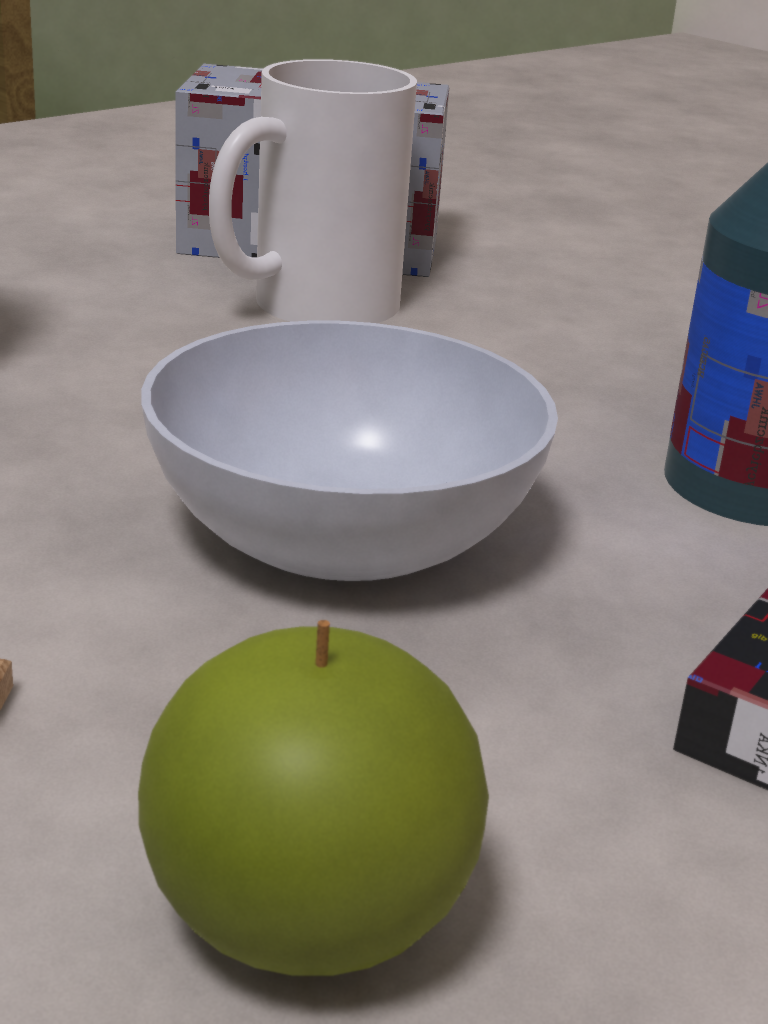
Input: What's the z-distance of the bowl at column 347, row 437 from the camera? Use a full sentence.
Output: The picture puts the bowl at column 347, row 437 at a depth of 52.5 centimetres.
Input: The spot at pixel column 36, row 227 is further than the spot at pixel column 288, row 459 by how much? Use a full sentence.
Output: The depth of the spot at pixel column 36, row 227 exceeds that of the spot at pixel column 288, row 459 by 23.9 centimetres.
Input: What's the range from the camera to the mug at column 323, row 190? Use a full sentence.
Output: Measured from the camera, the mug at column 323, row 190 is 62.8 centimetres away.
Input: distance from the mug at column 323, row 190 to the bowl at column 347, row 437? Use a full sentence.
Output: Taking depth into account, the mug at column 323, row 190 and the bowl at column 347, row 437 are 15.4 centimetres apart.
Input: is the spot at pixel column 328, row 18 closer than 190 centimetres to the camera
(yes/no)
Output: no
